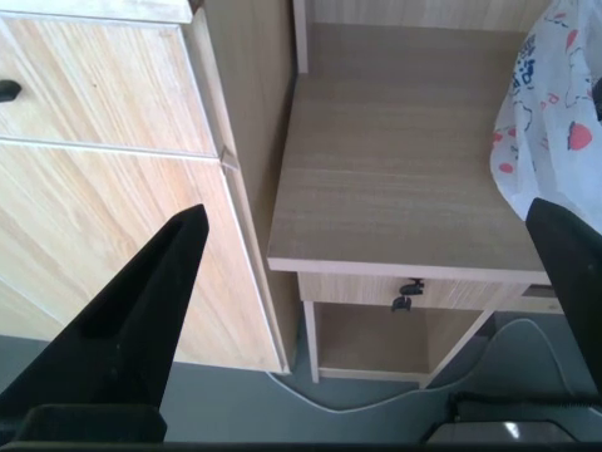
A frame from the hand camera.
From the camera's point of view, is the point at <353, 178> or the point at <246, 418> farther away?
the point at <246, 418>
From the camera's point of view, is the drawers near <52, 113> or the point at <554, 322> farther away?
the point at <554, 322>
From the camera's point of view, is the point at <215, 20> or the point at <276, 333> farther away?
the point at <276, 333>
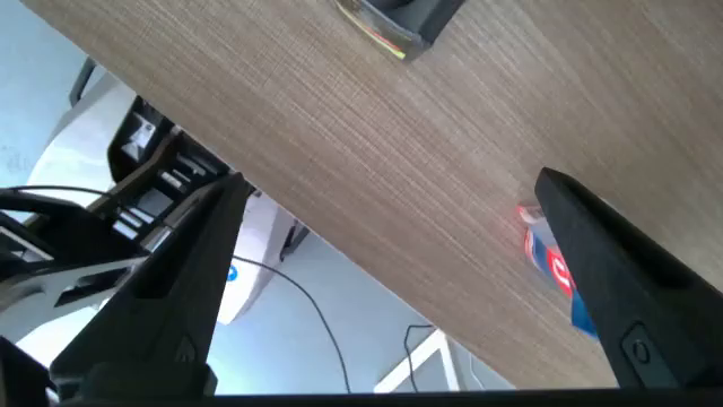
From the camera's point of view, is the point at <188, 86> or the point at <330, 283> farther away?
the point at <330, 283>
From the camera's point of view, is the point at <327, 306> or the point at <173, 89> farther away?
the point at <327, 306>
